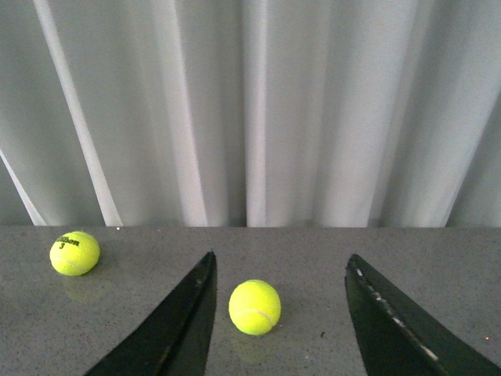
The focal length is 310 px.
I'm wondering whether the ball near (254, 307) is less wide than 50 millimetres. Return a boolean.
false
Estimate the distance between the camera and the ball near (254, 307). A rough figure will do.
Roughly 378 millimetres from the viewpoint.
